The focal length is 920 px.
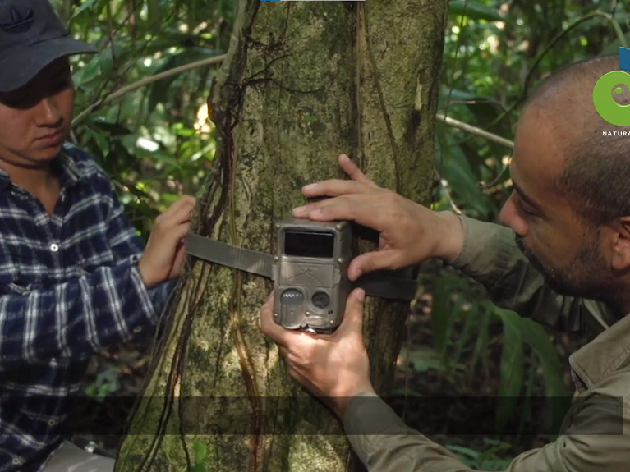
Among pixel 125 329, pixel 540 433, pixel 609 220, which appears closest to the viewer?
pixel 609 220

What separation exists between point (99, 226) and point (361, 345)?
1.01 meters

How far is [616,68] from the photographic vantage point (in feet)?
5.87

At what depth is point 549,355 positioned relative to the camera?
324cm

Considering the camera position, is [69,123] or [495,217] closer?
[69,123]

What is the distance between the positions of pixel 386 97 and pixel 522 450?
8.42 feet

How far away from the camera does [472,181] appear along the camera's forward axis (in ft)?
11.1

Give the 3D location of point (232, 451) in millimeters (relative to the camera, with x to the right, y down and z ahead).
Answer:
(-178, 468, 1984)

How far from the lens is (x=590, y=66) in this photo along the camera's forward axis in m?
1.80

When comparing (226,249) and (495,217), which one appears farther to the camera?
(495,217)

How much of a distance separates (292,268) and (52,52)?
37.3 inches

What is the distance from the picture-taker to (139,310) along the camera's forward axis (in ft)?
6.86

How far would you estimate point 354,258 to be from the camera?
188 centimetres

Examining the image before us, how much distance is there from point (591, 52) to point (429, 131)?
2.89 meters

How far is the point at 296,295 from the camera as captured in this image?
5.87 ft

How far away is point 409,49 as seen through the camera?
195cm

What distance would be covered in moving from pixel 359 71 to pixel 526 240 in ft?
1.64

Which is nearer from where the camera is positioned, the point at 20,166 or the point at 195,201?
the point at 195,201

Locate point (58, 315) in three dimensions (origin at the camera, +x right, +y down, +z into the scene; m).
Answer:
(-0.58, 0.18, 2.07)

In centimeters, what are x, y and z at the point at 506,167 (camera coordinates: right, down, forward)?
(74, -27, 357)

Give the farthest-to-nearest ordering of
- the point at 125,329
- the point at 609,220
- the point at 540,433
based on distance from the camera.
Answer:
1. the point at 540,433
2. the point at 125,329
3. the point at 609,220

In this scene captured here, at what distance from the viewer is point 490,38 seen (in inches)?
284

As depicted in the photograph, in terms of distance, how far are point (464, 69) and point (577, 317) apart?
1.56 meters
